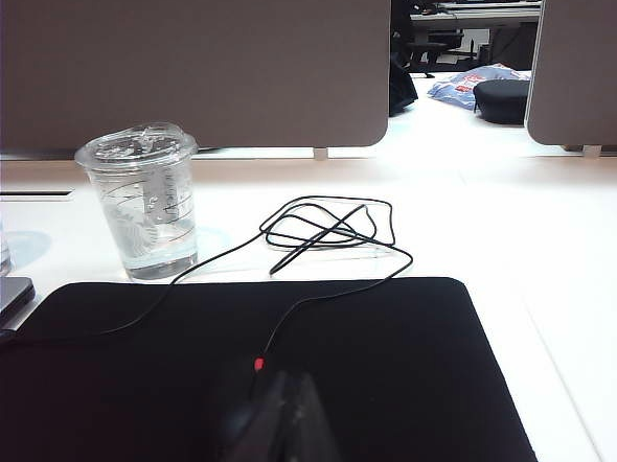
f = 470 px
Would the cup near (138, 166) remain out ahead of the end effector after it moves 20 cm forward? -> yep
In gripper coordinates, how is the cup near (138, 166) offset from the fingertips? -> left 0.155 m / down 0.085 m / forward 0.272 m
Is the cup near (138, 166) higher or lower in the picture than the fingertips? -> higher
